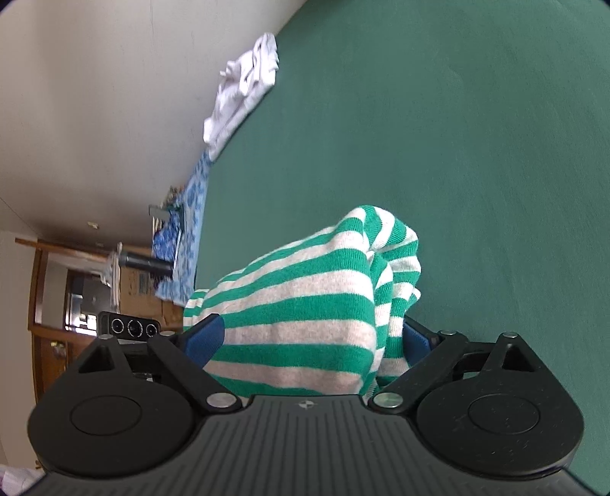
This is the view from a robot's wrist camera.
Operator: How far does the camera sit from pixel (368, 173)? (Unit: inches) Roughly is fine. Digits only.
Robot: 8
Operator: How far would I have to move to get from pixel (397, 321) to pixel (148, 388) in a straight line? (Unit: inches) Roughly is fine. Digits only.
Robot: 4
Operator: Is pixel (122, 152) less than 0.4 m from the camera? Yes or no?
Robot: No
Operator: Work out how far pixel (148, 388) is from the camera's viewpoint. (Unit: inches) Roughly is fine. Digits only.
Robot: 2
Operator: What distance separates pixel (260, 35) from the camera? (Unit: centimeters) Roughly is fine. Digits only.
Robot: 45
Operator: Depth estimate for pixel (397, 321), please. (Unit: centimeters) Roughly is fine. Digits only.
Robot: 12
